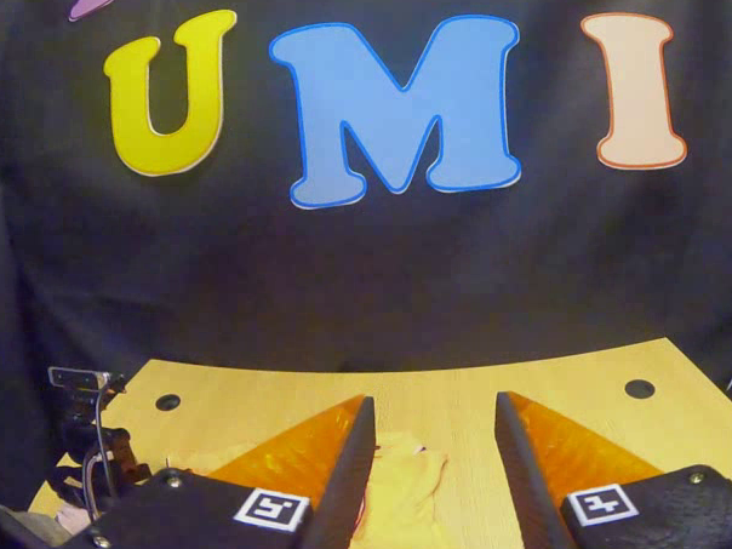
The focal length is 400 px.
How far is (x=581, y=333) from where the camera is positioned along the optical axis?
663 mm

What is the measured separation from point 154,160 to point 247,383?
500 millimetres

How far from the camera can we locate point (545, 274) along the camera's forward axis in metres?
0.620

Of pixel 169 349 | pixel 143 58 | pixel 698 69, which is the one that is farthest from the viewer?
pixel 169 349

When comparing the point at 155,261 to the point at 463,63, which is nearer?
the point at 463,63

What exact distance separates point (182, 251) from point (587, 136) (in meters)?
0.739

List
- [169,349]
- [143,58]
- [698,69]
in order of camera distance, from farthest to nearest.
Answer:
[169,349] > [143,58] > [698,69]

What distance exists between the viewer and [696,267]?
558mm

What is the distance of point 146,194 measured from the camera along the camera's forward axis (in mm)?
624

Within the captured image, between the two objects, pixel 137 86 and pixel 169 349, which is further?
pixel 169 349

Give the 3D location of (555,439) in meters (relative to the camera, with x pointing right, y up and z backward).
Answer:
(0.057, -0.062, -0.103)

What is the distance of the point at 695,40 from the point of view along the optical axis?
375 mm

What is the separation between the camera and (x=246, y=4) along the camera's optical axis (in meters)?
0.491

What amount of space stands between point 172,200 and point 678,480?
741 millimetres

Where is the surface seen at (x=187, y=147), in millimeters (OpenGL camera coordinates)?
(-322, 237, -596)

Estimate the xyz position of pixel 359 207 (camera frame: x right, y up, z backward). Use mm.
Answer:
(-12, 120, -615)

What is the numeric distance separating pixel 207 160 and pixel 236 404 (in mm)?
486

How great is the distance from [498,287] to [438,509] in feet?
1.387

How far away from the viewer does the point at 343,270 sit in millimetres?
667

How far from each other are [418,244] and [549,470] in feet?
1.824

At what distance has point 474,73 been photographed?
0.497 metres

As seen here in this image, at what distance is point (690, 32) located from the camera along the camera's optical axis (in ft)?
1.214

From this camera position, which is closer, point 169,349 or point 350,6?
point 350,6
